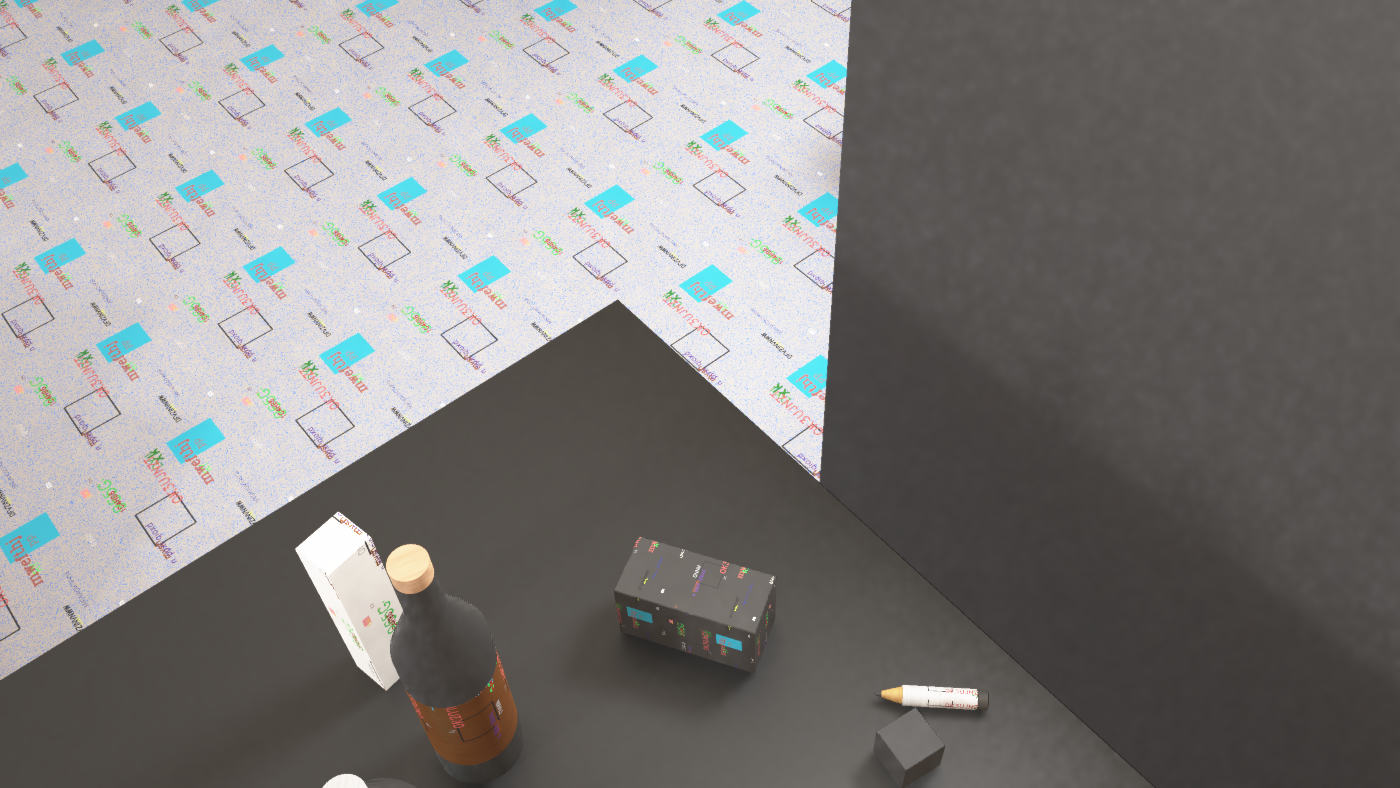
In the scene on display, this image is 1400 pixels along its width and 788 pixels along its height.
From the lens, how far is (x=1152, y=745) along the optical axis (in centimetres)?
175.5

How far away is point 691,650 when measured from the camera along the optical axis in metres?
1.166

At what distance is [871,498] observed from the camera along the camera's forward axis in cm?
203.0

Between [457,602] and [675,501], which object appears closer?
[457,602]

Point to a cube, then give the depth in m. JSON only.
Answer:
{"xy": [908, 748], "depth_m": 1.067}

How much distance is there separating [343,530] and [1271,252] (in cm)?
83.6

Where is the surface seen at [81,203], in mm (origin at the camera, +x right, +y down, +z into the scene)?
(-1337, -412, 2783)

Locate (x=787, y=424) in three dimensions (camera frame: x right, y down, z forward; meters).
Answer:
(0.159, 0.056, 2.343)

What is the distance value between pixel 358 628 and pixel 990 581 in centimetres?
106.7

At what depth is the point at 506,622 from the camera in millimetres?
1199

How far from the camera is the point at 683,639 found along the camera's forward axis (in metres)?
1.155

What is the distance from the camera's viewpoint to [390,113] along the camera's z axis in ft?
9.633

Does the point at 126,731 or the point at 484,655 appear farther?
the point at 126,731

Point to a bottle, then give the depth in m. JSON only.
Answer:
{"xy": [452, 673], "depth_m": 0.955}

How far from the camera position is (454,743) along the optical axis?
1038 millimetres

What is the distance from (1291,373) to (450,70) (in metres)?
2.275

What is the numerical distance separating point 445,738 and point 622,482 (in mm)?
345

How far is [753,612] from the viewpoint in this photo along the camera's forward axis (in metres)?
1.111
